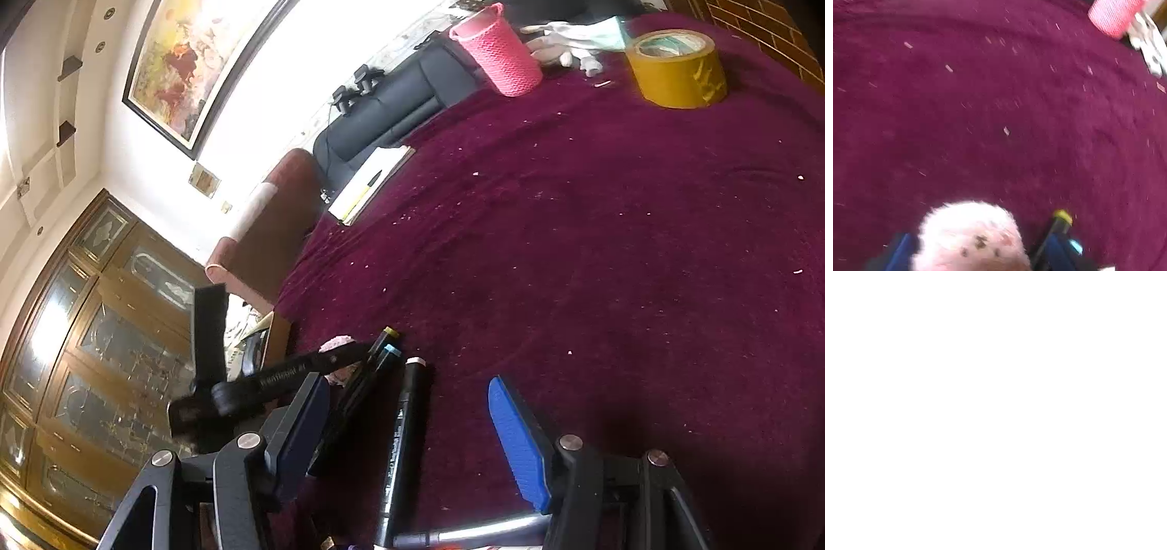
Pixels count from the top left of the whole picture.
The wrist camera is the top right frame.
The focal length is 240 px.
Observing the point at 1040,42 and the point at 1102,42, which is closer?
the point at 1040,42

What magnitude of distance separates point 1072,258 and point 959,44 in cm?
21.2

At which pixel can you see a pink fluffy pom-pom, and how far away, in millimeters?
(970, 251), 96 millimeters

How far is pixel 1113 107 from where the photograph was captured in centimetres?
25.5

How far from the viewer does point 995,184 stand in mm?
151

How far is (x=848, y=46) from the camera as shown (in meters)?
0.180

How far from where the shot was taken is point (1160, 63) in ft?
1.372

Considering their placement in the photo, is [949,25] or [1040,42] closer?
[949,25]

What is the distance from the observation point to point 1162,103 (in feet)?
1.105

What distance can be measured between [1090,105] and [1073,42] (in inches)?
5.08

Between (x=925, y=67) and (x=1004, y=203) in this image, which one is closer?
(x=1004, y=203)

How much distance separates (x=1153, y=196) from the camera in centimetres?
20.2

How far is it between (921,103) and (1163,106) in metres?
0.377

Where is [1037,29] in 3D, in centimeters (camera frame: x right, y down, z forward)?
(5.3, -14.6, 29.7)

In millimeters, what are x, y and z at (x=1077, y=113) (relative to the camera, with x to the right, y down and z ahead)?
(76, -23, 221)

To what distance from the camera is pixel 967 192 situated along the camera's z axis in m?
0.141

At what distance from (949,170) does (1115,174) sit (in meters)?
0.149

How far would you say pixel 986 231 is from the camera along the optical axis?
102 mm
